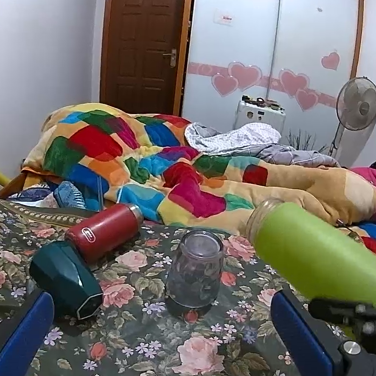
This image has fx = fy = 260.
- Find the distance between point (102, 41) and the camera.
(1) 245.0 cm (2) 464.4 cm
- 1
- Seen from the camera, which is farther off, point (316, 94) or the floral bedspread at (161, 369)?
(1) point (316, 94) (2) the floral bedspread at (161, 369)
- 1
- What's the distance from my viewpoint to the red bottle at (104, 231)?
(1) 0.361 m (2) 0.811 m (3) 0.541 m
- 1
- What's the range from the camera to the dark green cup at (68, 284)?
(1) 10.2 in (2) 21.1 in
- 1
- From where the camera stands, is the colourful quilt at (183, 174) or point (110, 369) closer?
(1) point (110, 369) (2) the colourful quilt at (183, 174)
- 1
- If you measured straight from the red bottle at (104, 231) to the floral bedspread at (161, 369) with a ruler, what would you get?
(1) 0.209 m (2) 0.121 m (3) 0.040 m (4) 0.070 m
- 1
